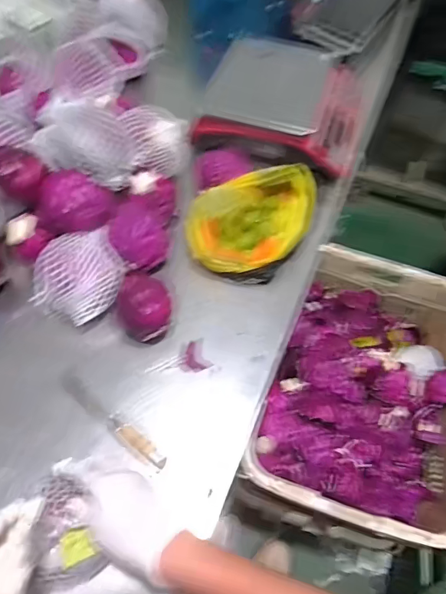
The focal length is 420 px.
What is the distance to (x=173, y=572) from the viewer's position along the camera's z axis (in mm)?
345

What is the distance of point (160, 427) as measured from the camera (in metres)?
0.59

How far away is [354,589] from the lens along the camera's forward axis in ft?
3.81

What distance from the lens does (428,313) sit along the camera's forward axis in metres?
1.07

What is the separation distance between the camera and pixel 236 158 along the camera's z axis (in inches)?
30.69

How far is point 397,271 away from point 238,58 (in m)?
0.60

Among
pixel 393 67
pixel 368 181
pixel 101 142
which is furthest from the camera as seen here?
pixel 368 181

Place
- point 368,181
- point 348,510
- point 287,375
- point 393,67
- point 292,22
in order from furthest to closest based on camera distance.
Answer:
point 368,181, point 393,67, point 292,22, point 287,375, point 348,510

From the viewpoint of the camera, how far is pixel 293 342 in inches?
35.82

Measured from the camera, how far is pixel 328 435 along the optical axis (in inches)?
31.80

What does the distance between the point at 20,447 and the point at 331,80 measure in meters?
0.87

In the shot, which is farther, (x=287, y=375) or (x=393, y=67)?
(x=393, y=67)

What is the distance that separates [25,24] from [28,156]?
0.69m

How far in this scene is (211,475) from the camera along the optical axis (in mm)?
565

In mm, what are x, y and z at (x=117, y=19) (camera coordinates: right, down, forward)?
(-245, -640, 990)

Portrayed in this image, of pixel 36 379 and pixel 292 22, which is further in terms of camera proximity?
pixel 292 22

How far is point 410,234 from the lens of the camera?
154.0 cm

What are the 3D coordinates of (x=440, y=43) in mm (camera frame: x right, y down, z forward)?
(698, -813, 1384)

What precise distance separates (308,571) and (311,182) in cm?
112.8

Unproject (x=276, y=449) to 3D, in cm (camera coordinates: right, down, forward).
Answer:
(10.3, 29.3, 80.0)

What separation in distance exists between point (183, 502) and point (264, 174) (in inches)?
20.60

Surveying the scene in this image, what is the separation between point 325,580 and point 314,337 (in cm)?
80.8

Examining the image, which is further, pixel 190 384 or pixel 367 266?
pixel 367 266
